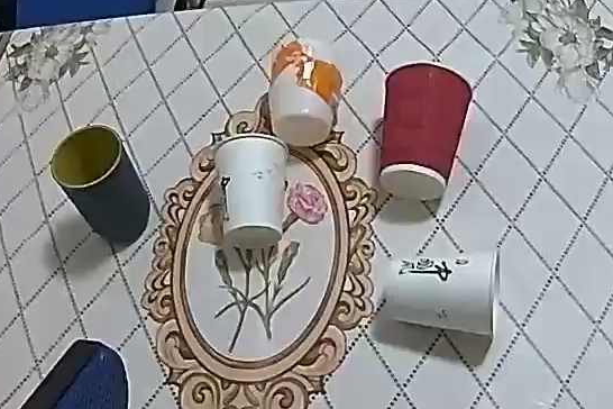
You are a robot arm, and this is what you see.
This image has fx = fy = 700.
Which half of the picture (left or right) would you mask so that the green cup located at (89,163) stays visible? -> right
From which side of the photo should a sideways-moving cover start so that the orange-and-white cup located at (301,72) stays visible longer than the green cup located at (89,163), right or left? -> left
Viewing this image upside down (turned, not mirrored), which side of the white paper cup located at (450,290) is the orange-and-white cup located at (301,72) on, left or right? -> right
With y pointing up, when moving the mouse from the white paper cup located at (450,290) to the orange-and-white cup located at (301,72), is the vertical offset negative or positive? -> positive
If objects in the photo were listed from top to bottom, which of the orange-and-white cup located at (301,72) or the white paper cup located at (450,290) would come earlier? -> the orange-and-white cup
